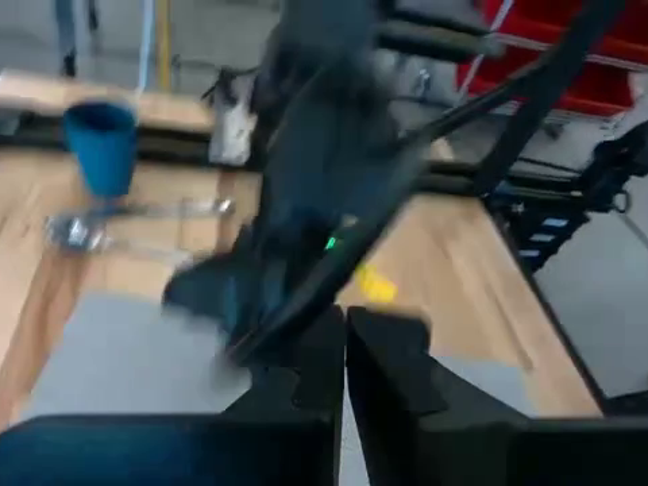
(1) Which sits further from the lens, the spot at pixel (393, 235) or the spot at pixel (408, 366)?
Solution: spot at pixel (393, 235)
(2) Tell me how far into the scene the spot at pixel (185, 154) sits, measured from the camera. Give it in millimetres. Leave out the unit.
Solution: 606
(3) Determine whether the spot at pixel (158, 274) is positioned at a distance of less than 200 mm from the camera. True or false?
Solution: false
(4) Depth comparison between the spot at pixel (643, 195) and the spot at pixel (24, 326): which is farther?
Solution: spot at pixel (643, 195)
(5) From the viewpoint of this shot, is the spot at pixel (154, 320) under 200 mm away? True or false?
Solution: false
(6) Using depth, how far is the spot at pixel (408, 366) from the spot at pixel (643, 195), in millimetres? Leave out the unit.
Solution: 3348
